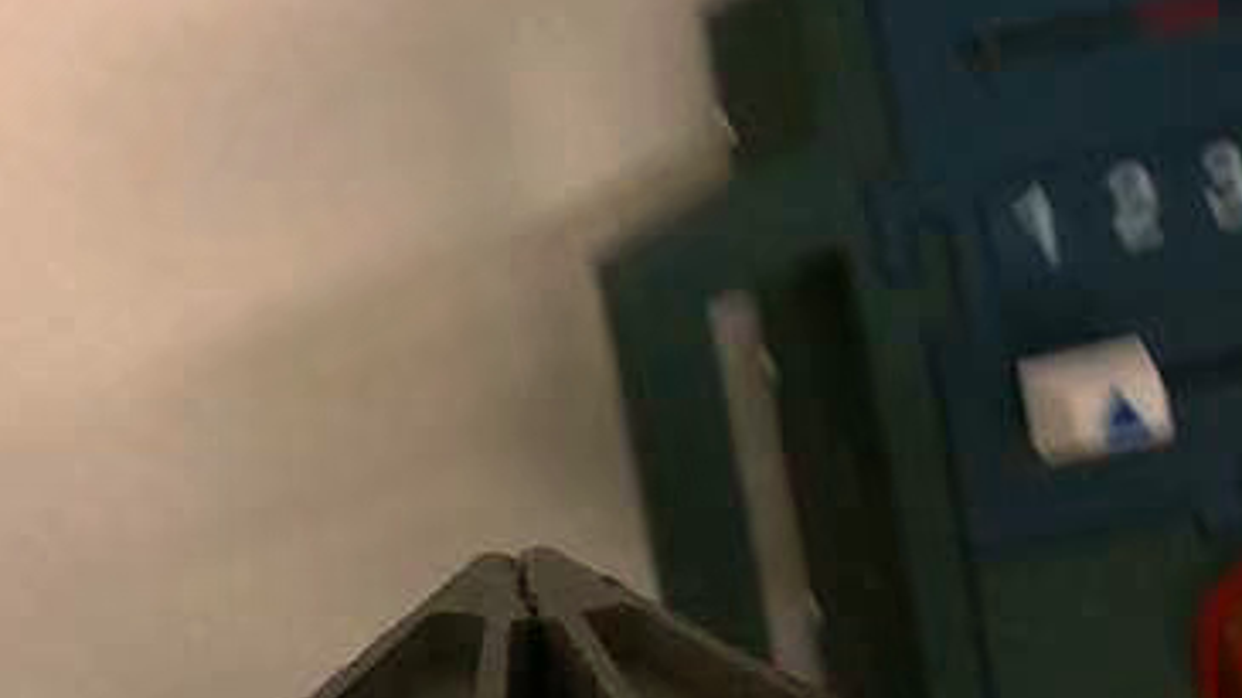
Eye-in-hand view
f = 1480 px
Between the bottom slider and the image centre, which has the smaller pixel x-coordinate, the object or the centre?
The centre.
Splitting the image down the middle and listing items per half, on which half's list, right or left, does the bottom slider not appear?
Left.
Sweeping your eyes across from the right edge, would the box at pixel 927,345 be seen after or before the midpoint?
Before.
